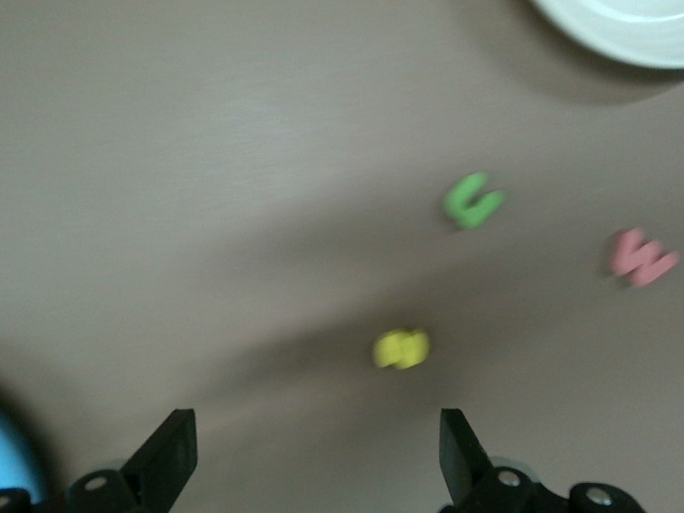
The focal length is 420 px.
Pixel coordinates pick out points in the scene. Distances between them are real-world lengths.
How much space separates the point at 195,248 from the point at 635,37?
25.9cm

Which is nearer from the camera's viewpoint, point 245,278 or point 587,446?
point 245,278

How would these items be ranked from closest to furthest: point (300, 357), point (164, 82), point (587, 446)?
point (164, 82) → point (300, 357) → point (587, 446)

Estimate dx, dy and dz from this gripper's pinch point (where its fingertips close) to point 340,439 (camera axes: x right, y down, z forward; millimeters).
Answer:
(7, 49, 92)

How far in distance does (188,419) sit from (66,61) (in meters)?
0.193

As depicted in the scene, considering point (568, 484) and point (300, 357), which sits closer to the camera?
point (300, 357)

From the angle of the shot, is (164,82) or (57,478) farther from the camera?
(57,478)

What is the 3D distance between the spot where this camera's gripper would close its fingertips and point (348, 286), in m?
0.090

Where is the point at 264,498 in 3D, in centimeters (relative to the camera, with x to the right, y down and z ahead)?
(-5.1, 15.0, 26.0)

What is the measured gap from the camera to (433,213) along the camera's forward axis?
23.5cm

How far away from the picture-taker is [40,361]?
23.8 centimetres

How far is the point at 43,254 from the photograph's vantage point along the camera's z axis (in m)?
0.228

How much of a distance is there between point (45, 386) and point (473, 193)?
0.272 metres

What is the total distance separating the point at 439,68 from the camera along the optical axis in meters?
0.221

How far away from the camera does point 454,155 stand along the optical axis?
0.230 metres

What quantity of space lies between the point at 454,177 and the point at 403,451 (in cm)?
17.1

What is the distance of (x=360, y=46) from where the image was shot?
0.217 m

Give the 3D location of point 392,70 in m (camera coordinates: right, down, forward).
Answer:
(0.025, -0.102, 0.220)

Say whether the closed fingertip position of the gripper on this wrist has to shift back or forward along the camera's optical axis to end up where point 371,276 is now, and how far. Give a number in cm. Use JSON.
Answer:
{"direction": "forward", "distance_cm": 7.5}

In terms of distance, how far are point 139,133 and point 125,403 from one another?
0.514 ft

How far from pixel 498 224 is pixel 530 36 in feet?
0.335

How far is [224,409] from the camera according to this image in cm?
24.9

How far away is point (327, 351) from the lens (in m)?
0.246

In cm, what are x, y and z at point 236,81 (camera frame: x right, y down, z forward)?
(-5.7, -9.4, 21.7)

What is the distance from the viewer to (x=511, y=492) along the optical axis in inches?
3.89

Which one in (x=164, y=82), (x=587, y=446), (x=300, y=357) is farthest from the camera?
(x=587, y=446)

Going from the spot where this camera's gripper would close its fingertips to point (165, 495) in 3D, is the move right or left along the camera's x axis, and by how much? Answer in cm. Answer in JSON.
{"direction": "left", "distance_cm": 4.4}
